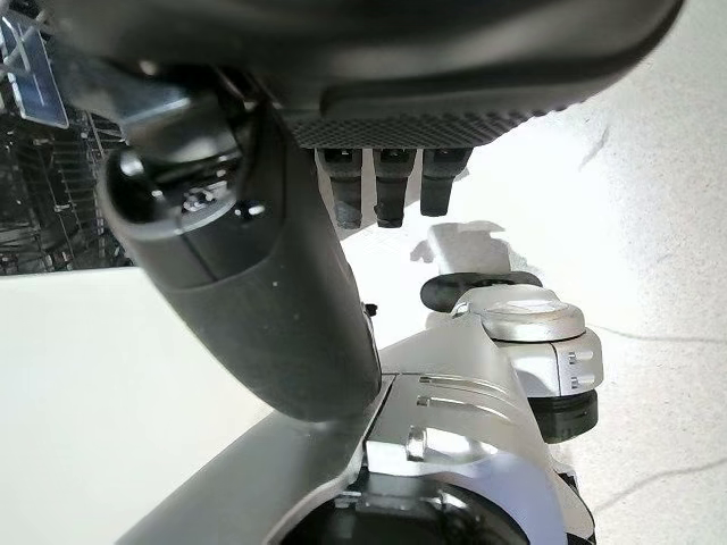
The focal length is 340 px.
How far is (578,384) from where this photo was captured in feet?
0.83

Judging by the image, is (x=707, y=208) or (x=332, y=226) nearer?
(x=332, y=226)

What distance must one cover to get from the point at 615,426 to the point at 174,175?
76.1 centimetres

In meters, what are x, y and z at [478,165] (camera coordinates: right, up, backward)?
(0.209, 0.213, -0.606)

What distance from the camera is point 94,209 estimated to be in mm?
580

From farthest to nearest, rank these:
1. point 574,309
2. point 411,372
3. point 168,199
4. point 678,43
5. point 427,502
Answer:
point 678,43 > point 574,309 > point 411,372 > point 427,502 > point 168,199

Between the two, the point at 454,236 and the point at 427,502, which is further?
the point at 454,236

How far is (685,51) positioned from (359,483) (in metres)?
0.77

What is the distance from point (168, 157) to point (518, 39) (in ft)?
0.16

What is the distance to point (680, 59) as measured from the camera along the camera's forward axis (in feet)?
1.67

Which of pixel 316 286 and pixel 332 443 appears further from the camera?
pixel 332 443

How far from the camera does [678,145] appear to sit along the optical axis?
52.2cm

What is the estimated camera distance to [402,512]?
3.35 inches

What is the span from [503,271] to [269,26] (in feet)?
2.06

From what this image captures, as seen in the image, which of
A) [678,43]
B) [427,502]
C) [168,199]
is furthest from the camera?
[678,43]

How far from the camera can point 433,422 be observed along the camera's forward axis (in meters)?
0.11

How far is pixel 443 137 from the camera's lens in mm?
74

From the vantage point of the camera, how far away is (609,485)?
0.60m

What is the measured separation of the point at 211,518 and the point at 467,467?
0.07 m

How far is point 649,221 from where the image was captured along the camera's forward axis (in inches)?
21.41

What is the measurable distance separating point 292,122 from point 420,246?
2.028ft

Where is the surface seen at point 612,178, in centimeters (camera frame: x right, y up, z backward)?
(40.8, 17.2, -55.3)

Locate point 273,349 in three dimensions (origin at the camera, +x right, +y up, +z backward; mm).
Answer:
(-17, -12, -66)
